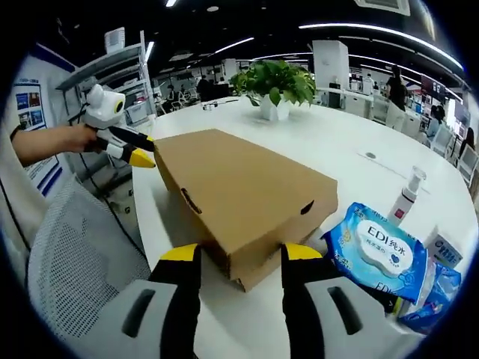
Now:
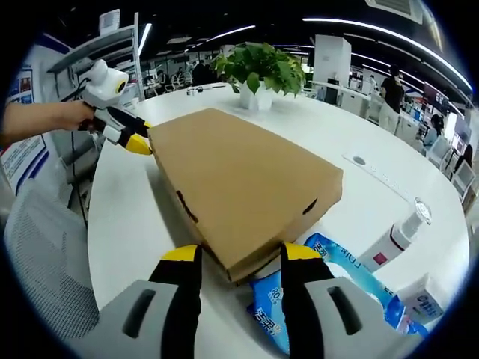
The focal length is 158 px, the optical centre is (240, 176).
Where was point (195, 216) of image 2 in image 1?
moved
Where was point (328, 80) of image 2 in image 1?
[329, 85]
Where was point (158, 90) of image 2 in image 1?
[165, 107]
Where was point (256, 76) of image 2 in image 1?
[277, 90]
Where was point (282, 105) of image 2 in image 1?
[296, 114]
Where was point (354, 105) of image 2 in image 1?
[357, 107]
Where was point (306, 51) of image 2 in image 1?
[305, 57]
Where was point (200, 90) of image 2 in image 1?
[215, 104]
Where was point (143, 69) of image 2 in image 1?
[151, 86]
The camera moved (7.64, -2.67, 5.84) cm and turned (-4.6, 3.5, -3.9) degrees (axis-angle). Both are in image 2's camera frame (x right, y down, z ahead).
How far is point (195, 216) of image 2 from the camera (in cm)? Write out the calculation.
Same point in image 1: it moved, so can't triangulate
Depth ≈ 11.3 cm
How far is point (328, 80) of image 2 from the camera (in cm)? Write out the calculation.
Same point in image 1: (329, 85)
Lens distortion: too large to triangulate
Depth ≈ 370.4 cm
